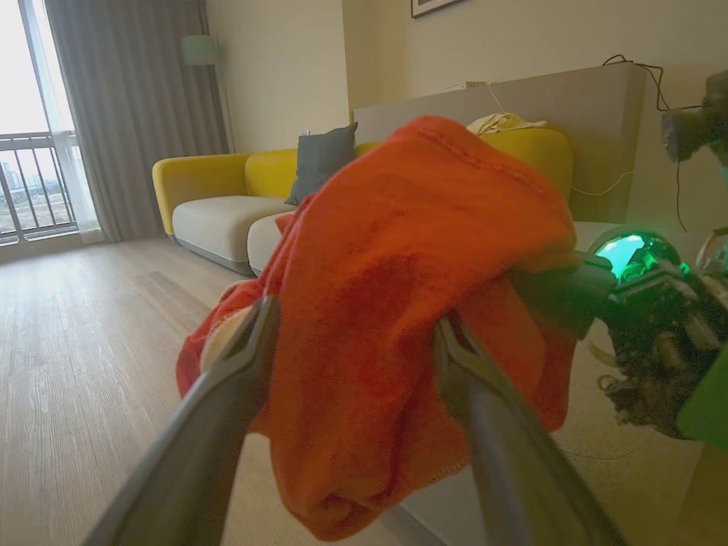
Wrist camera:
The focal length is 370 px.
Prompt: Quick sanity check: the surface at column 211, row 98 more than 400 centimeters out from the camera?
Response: No.

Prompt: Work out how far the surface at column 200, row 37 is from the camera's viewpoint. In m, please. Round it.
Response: 2.93 meters or so.

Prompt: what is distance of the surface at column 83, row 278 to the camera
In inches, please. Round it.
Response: Somewhere near 83 inches.

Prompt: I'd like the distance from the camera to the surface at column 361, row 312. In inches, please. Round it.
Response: Approximately 4 inches.

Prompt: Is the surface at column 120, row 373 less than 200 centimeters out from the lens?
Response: Yes.

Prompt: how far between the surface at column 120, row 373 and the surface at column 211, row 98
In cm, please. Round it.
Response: roughly 286 centimeters

